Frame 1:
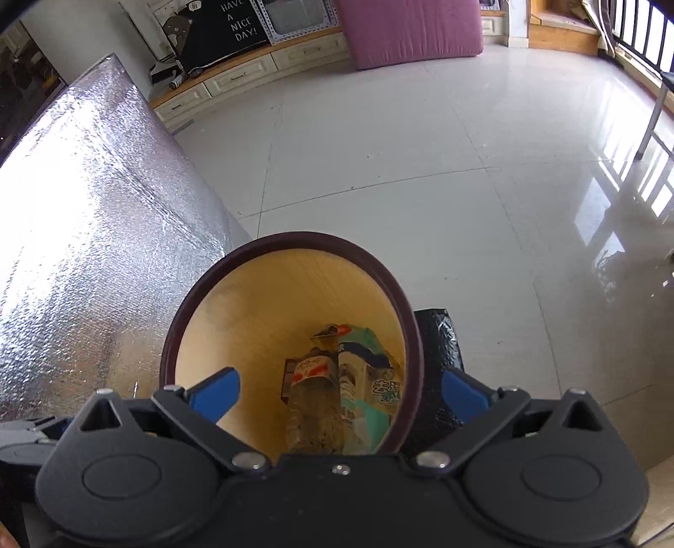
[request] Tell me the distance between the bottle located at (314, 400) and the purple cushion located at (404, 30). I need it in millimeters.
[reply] 1627
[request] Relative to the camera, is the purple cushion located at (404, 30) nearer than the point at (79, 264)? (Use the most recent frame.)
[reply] nope
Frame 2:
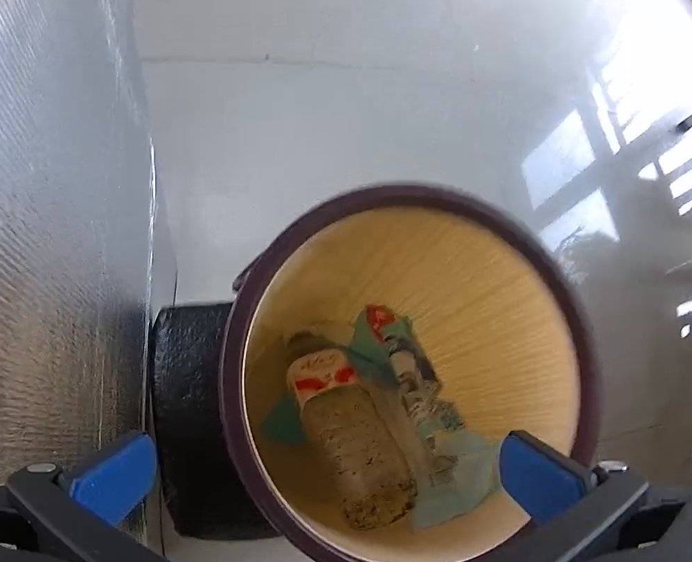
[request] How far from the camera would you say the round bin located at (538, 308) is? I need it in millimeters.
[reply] 356
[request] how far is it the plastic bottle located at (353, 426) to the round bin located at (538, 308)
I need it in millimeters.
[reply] 167
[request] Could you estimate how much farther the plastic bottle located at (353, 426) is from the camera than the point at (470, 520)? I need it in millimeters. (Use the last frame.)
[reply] 62
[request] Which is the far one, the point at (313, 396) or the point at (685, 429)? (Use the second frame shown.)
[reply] point at (685, 429)
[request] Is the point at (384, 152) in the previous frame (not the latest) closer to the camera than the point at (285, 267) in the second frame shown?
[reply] nope
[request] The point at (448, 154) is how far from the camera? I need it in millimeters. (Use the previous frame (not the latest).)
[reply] 951
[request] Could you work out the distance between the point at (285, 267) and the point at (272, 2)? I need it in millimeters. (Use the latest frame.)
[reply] 911
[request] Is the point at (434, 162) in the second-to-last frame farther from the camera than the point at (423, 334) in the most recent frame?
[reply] yep
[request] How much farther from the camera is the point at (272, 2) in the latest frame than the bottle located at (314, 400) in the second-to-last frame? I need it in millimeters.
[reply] 641
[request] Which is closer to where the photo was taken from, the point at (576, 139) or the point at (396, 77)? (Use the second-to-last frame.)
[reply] point at (576, 139)
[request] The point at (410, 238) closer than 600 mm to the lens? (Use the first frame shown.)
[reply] nope
